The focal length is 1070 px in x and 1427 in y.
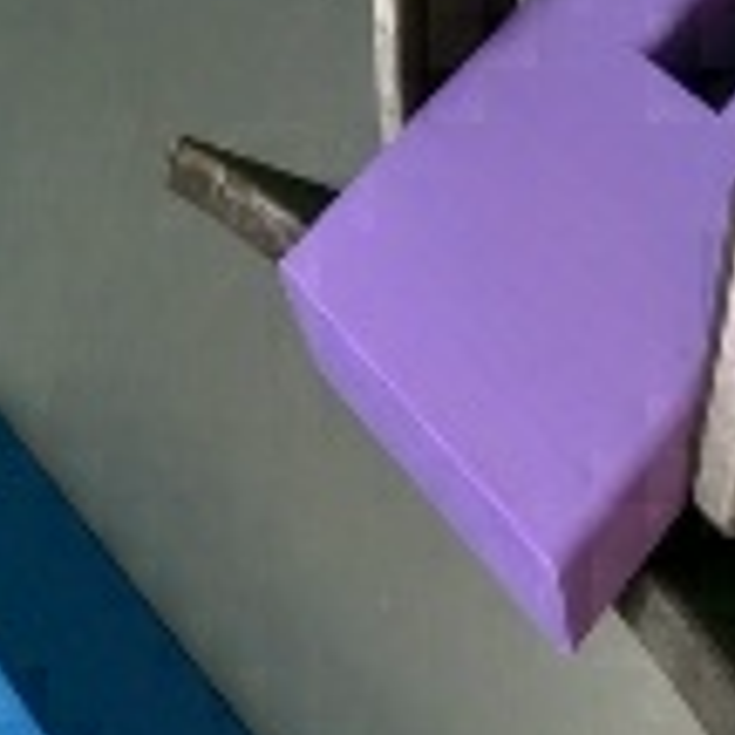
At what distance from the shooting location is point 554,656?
0.683 feet

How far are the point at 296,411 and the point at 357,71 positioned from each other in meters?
0.060

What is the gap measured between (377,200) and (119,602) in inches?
6.42

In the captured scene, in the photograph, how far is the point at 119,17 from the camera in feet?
1.003

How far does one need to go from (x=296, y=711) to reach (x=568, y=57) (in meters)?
0.145

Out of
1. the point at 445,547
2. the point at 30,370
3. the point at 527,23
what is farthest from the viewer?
the point at 30,370

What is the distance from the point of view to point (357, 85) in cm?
25.0

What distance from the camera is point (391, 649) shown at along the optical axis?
0.235m

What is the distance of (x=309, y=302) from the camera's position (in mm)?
143

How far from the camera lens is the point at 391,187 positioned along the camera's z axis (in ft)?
0.480

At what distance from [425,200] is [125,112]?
177 mm

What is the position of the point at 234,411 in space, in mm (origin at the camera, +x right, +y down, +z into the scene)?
(-32, 9, 270)

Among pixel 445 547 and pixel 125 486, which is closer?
pixel 445 547

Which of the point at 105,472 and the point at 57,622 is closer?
the point at 57,622

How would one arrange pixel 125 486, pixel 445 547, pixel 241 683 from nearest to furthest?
1. pixel 445 547
2. pixel 241 683
3. pixel 125 486

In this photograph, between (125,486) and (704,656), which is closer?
(704,656)

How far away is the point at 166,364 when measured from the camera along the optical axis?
11.31 inches

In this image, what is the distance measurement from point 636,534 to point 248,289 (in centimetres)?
15.8

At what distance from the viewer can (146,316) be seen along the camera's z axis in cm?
29.3

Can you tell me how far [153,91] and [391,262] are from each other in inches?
6.73

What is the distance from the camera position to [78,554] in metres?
0.291

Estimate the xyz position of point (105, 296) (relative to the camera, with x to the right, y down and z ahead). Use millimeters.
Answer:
(-70, -14, 304)

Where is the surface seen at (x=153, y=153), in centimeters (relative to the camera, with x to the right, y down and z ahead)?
(-5.5, -4.1, 29.5)
